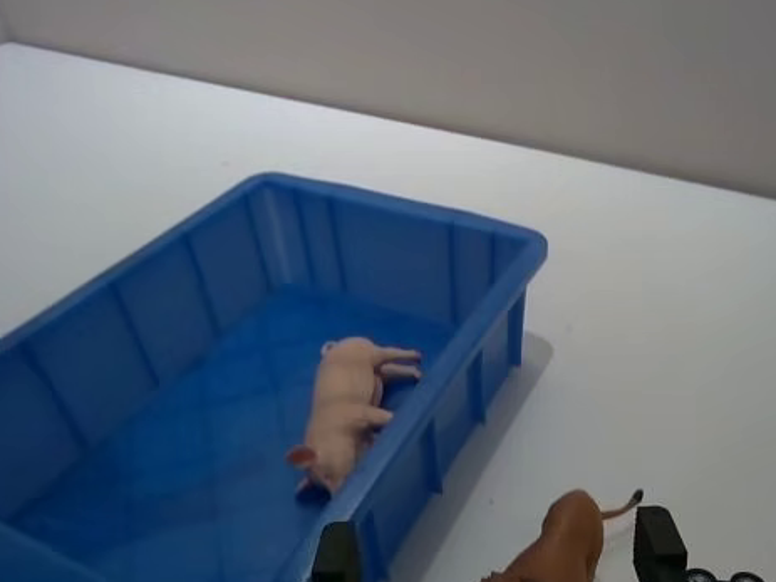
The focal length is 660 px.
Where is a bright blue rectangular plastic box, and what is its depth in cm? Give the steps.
Location: (121, 498)
Edge pixels: (73, 292), (422, 509)
Span in the image = sqrt((422 - 73)**2 + (509 - 292)**2) = 411 px
Real span ~ 18.0 cm
Depth = focal length * real span / span in the image = 660 * 18.0 / 411 = 28.9 cm
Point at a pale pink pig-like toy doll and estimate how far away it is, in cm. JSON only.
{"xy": [356, 368], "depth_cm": 31.4}
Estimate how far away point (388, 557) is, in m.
0.268
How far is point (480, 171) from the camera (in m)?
0.537
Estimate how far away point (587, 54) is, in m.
0.511
